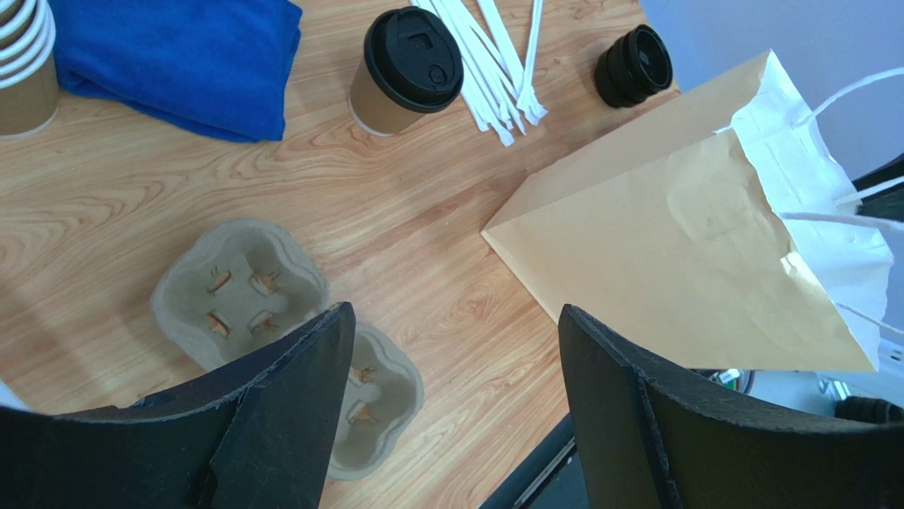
How far ahead of the fingertips is the blue cloth seen at (189,59), measured along the gripper's pointing direction?
Options: 16.3 cm | 25.3 cm
Answer:
25.3 cm
Does the end effector need a leftward or rightward shift to align with the blue cloth seen at (189,59)?
Options: right | left
Answer:
left
